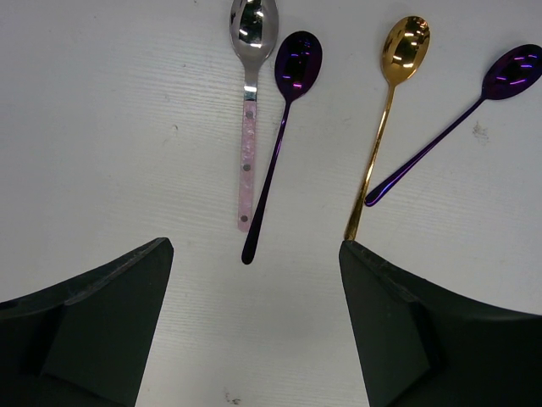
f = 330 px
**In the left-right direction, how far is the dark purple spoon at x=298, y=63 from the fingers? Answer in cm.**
Right by 3.0 cm

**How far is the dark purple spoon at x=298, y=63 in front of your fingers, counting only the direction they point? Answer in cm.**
18.7 cm

